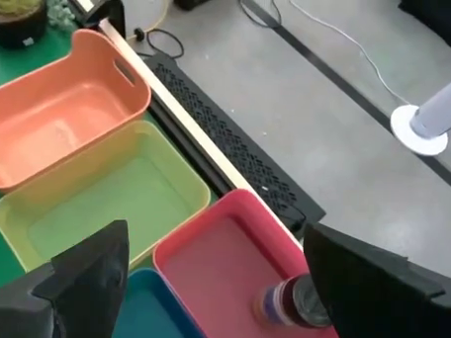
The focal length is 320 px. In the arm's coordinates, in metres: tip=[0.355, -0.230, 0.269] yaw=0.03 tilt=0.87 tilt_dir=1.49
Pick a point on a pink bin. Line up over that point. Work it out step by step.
Pink bin: at (214, 247)
Where the gripper would land: (171, 313)
Offset right in the picture ~ 0.049 m
Offset up in the picture ~ 0.076 m
Picture right, in the arm's axes = (cos(yaw), sin(yaw)) = (cos(0.03), sin(0.03)) = (1.000, 0.030)
Picture up, in the arm's axes = (-sin(yaw), cos(yaw)) = (-0.030, 1.000)
Move = offset right * picture right + offset up * picture up = 0.049 * (1.000, 0.030) + 0.076 * (-0.030, 1.000) = (0.047, 0.077) m
Goal = tip + move = (0.355, -0.230) + (0.047, 0.077) = (0.402, -0.153) m
Length of the move = sqrt(0.047**2 + 0.077**2) = 0.090 m
Lined up before the move (within 0.02 m)? 0.090 >= 0.02, so no
